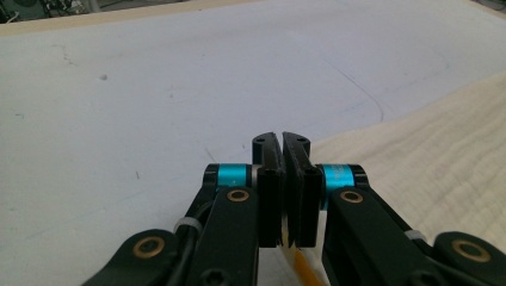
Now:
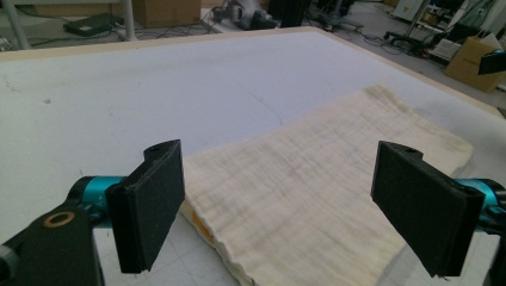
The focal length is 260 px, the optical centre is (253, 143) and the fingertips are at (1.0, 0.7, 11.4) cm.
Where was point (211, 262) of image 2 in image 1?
out of view
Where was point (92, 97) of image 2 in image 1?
[151, 72]
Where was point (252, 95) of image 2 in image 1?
[340, 72]
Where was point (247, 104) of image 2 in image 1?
[335, 84]
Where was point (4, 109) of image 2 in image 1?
[60, 86]
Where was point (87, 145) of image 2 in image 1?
[145, 138]
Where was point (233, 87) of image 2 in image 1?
[315, 60]
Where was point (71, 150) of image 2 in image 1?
[127, 144]
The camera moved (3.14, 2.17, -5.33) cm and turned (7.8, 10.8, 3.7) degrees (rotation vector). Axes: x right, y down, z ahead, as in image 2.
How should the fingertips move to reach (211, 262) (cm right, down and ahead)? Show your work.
Match in image 1: out of view, so can't triangulate
Estimated depth ~ 15.2 cm
Right of the camera ~ -2.4 cm
Down from the camera ~ 7.1 cm
From the fingertips = (right, down, depth) - fingertips = (-2.4, 7.1, 15.2) - (1.0, 0.7, 11.4) = (-3.4, 6.4, 3.8) cm
Between the fingers? no
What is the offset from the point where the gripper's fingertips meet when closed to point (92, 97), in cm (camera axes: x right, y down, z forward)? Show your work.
Match in image 1: (151, 72)
Lens distortion: small
With the camera's turn undone = (151, 72) rotated by (-7.8, -10.8, -3.7) degrees = (89, 113)
Shift in y = 113 - 97 = 16 px
Pixels from centre = 113 - 143 = -30 px
Depth = (focal length * move down - pixels from centre * move ahead) / shift = (260 * 2.17 - (-30) * (-5.33)) / 16 = (564.2 - 159.9) / 16 = 404.3 / 16 = 25.3 cm
Right of the camera = (x - centre x) * depth / focal length = (92 - 253) * 25.3 / 260 = -15.7 cm
Down from the camera = (y - centre y) * depth / focal length = (97 - 143) * 25.3 / 260 = -4.5 cm
From the fingertips = (right, down, depth) - fingertips = (-15.7, -4.5, 25.3) - (1.0, 0.7, 11.4) = (-16.7, -5.2, 13.9) cm
Between the fingers? no
